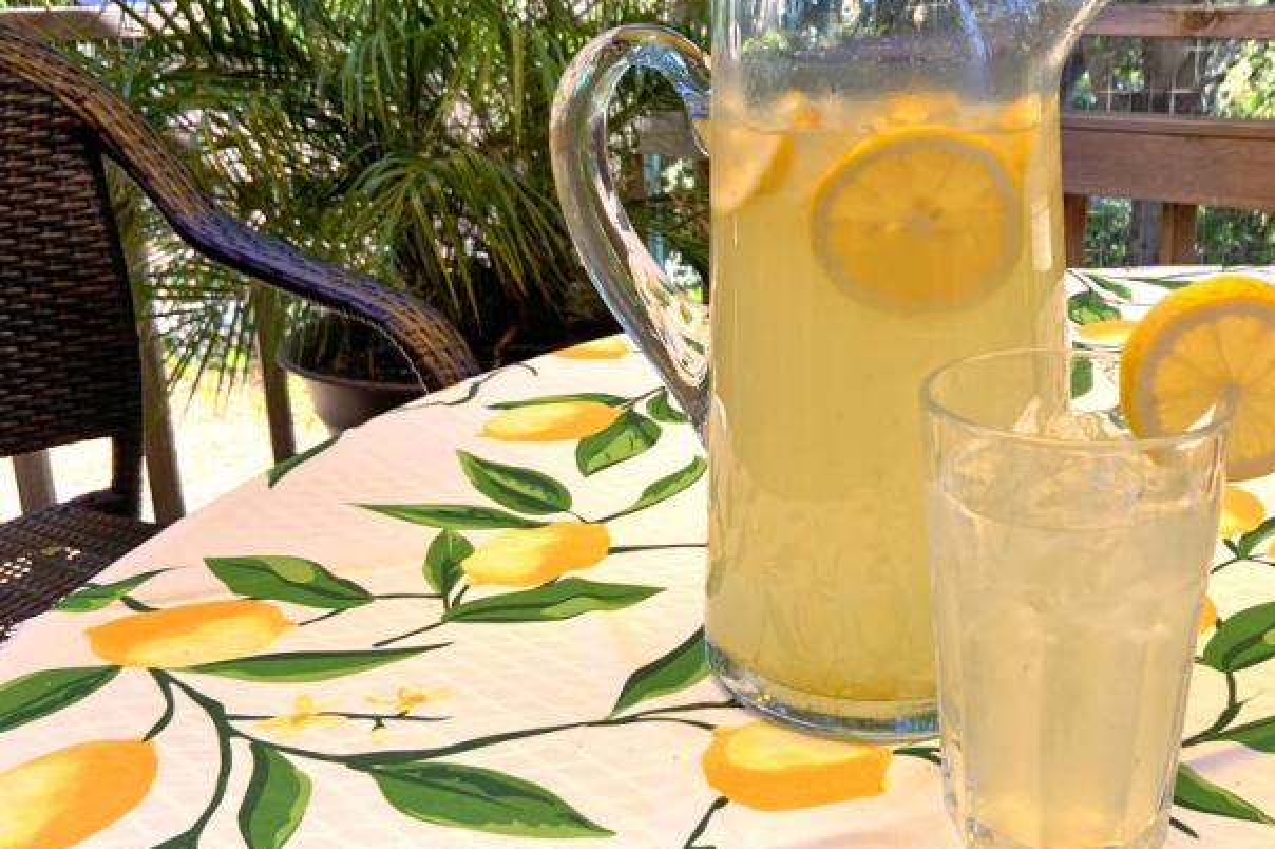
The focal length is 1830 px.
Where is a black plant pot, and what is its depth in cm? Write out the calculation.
Pixel: (340, 385)
Edge pixels: (279, 347), (391, 410)
Size in the image = √((391 - 279)² + (410 - 347)²) = 129 px
Physical size ≈ 12.6 cm
Depth = focal length × physical size / size in the image = 1830 × 12.6 / 129 = 178.7 cm
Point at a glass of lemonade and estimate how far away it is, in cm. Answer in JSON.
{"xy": [1062, 605], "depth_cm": 50.5}
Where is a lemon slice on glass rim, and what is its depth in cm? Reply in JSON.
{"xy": [1235, 370], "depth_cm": 54.3}
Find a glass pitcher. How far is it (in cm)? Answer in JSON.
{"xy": [836, 279], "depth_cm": 54.8}
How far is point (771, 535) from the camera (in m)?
0.569
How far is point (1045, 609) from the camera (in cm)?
50.6
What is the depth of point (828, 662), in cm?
56.6
